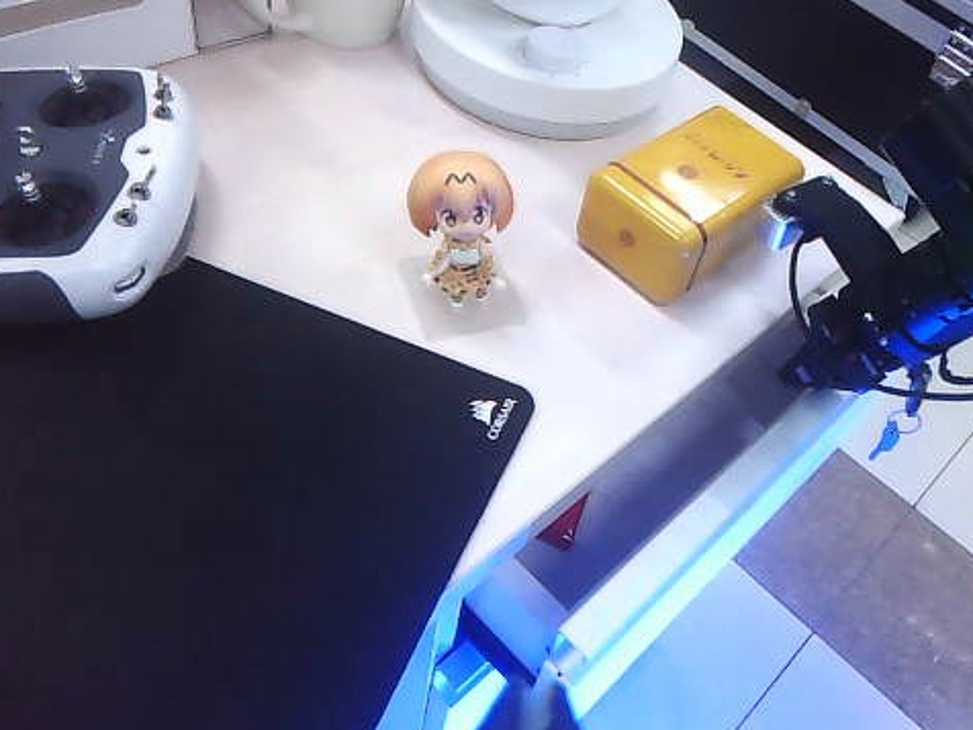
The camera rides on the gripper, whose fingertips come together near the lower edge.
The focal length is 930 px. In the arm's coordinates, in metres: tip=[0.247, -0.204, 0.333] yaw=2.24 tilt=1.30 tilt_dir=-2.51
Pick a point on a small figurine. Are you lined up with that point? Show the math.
Small figurine: pixel (458, 195)
Where the gripper would land if lowered vertically: below the image
Offset right in the image ≈ -0.050 m
Offset up in the image ≈ 0.347 m
Image right, in the arm's axes = (cos(yaw), sin(yaw)) = (cos(2.24), sin(2.24)) = (-0.620, 0.784)
Image up, in the arm's axes = (-sin(yaw), cos(yaw)) = (-0.784, -0.620)
Move = offset right * image right + offset up * image up = -0.050 * (-0.620, 0.784) + 0.347 * (-0.784, -0.620) = (-0.241, -0.254) m
Goal = tip + move = (0.247, -0.204) + (-0.241, -0.254) = (0.006, -0.458) m
Distance to move = sqrt((-0.241)^2 + (-0.254)^2) = 0.350 m
Lined up (within 0.02 m)? 0.350 >= 0.02, so no
